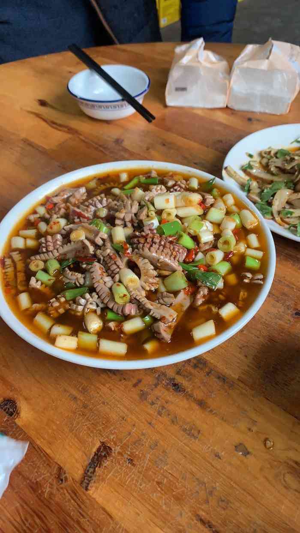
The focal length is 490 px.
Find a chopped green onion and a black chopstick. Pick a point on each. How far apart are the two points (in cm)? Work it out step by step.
Chopped green onion: pixel (205, 277), depth: about 49.9 cm
Black chopstick: pixel (111, 82), depth: about 71.8 cm
Gap across the image: about 30.2 cm
Depth gap = 71.8 - 49.9 = 21.9 cm
Total distance = sqrt(gap across the image^2 + depth gap^2) = sqrt(30.2^2 + 21.9^2) = 37.3 cm
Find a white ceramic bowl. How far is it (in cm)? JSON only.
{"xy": [105, 95], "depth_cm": 77.3}
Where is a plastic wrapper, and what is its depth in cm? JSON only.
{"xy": [197, 77], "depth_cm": 72.7}
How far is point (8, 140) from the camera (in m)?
0.727
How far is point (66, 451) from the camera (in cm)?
43.9
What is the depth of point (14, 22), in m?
0.909
